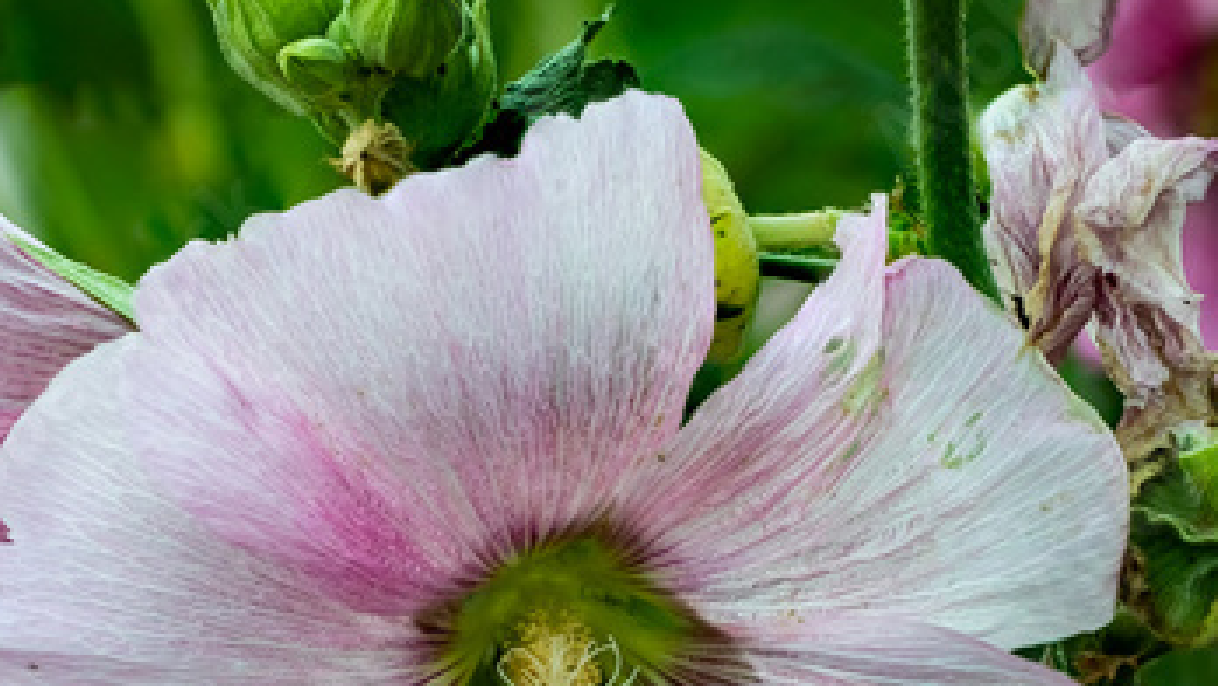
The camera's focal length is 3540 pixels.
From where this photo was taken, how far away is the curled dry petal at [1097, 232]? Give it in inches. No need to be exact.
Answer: Depth: 12 inches.
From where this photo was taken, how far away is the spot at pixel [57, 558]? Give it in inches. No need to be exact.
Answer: Depth: 11 inches.
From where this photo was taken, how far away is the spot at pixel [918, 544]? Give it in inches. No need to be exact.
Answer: Depth: 11 inches.
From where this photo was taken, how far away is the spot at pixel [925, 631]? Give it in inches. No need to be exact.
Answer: Depth: 11 inches.
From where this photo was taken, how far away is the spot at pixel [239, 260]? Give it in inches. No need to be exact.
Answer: Depth: 11 inches.
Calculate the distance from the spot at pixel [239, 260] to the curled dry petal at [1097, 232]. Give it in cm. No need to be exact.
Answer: Straight line: 8 centimeters.
